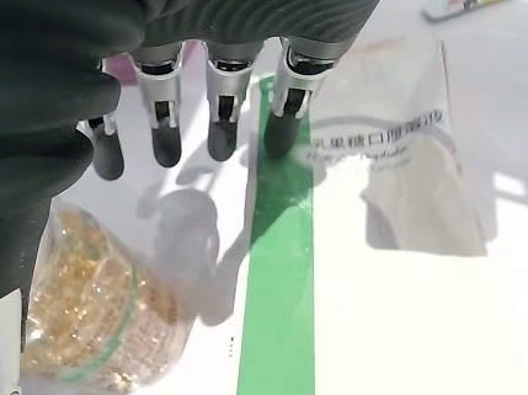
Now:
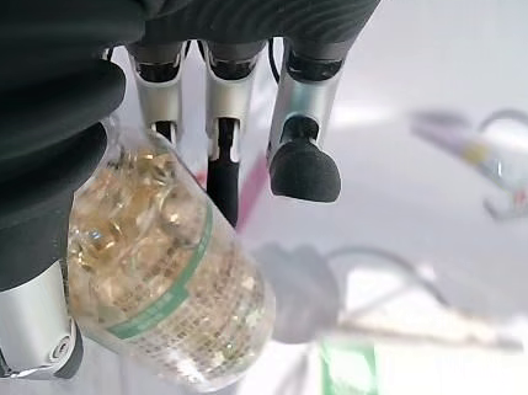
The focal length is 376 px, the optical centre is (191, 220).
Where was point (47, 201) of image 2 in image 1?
on the gripper
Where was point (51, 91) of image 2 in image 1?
on the gripper
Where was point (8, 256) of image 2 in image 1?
on the gripper
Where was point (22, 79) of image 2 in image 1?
on the gripper
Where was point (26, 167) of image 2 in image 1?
on the gripper
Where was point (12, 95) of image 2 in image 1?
on the gripper
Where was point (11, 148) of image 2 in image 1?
on the gripper
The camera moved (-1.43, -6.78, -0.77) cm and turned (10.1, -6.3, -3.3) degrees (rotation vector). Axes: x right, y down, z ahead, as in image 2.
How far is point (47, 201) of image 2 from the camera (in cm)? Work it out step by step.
In image 1: it moves with the camera, so can't triangulate
Depth ~ 6.2 cm
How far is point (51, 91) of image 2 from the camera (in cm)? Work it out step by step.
In image 1: it moves with the camera, so can't triangulate
Depth ~ 5.3 cm
